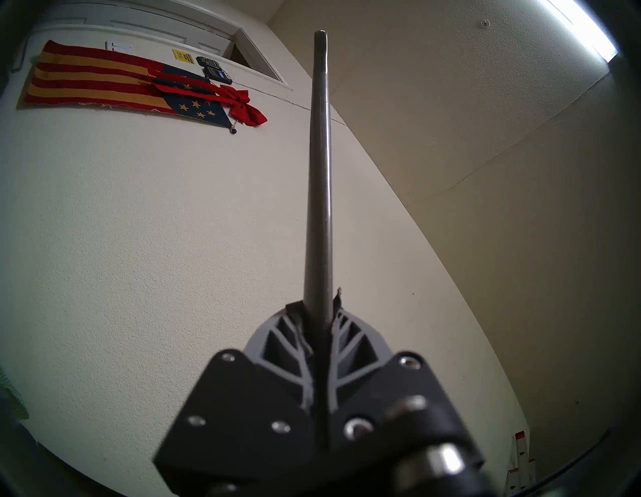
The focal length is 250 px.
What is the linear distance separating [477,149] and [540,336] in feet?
4.63

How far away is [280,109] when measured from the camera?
1.34 metres

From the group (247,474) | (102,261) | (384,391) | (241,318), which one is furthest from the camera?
(241,318)

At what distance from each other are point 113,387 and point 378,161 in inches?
82.81

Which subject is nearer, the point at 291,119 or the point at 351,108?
the point at 291,119

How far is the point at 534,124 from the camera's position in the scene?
1293 mm

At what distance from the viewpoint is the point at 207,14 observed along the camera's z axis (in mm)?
1519

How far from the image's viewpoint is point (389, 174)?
6.483ft

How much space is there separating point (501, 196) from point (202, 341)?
1887 mm

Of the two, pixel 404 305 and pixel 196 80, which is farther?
pixel 404 305

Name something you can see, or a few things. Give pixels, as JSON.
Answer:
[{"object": "shoehorn", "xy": [320, 173]}]

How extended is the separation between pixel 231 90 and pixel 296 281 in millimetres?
931

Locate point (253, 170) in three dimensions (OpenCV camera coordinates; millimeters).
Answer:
(-238, -270, 890)

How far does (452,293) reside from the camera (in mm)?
1667

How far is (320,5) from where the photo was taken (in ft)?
6.59

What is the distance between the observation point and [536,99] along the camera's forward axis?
1239mm

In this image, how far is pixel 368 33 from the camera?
1.82 m

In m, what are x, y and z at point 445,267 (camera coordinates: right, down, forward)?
(0.997, 0.188, 1.829)
